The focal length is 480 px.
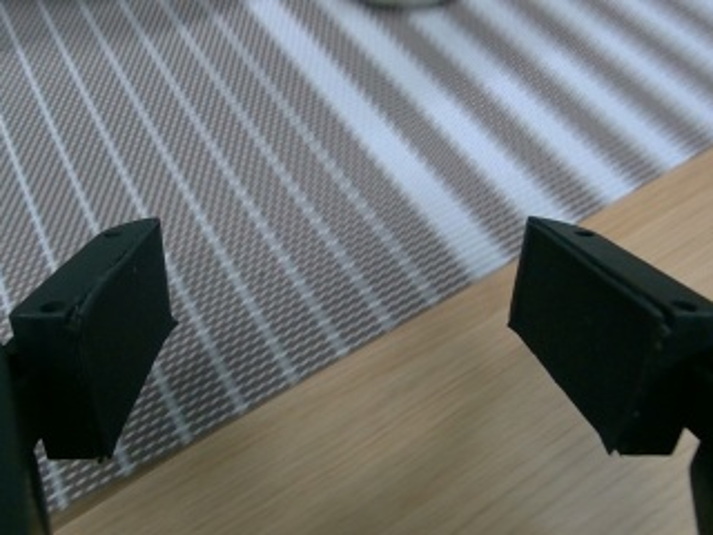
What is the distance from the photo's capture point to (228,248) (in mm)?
120

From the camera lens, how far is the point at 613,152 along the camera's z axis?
0.475ft

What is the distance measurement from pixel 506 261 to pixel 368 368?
0.045m

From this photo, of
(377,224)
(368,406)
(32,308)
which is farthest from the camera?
(377,224)

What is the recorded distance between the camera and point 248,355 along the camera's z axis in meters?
0.107

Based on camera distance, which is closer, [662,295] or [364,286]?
[662,295]

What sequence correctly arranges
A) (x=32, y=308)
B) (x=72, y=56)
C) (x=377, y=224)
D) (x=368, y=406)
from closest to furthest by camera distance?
(x=32, y=308), (x=368, y=406), (x=377, y=224), (x=72, y=56)

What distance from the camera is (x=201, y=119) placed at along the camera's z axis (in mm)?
140

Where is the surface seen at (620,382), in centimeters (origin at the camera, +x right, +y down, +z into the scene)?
(4.0, 1.8, 7.8)

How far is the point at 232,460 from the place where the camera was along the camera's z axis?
0.316 ft

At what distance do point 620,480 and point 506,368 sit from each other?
0.097 feet

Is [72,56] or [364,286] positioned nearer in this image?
[364,286]

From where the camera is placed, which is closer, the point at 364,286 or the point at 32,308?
the point at 32,308

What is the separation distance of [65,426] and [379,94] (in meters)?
0.123

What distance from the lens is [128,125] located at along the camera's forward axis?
0.137 metres

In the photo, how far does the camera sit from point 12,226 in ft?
0.388

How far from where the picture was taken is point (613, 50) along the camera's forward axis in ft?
0.547

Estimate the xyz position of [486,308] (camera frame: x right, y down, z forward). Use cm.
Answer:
(3.1, 1.0, 11.8)

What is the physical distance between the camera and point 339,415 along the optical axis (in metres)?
0.103

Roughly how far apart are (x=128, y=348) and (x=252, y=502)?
0.040 m

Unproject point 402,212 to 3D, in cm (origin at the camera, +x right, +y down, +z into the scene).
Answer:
(1.2, -1.4, 12.9)

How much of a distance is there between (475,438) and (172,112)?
0.121m

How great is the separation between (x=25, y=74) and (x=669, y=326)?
18.0 centimetres
